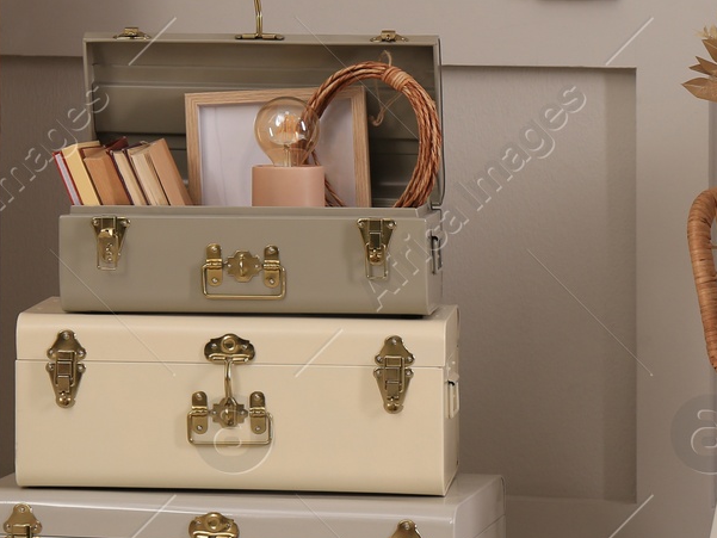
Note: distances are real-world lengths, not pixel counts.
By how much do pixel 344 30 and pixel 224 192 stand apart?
443mm

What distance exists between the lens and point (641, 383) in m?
2.66

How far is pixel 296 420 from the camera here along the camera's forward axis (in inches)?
88.0

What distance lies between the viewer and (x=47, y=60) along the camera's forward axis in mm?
2883

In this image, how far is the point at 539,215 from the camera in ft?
8.89

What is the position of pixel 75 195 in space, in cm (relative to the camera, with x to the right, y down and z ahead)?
(-39, -10, 235)

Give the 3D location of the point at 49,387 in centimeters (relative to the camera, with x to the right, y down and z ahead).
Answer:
(-41, 16, 231)

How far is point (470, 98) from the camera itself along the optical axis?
2.72 meters

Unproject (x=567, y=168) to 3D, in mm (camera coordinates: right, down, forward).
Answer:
(336, -161, 2692)

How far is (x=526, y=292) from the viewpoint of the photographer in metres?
2.73

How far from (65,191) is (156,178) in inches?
20.7

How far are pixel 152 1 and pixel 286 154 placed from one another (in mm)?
585

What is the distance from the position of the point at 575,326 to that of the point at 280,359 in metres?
0.66

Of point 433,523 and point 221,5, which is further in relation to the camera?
point 221,5

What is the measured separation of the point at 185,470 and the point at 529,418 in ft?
2.29

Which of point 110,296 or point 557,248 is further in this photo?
point 557,248

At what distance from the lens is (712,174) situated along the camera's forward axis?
103 inches

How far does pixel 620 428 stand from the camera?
2712 millimetres

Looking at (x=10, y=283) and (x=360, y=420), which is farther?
(x=10, y=283)

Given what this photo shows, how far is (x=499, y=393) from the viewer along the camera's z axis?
9.05 feet

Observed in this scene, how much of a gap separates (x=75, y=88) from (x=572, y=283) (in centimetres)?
90
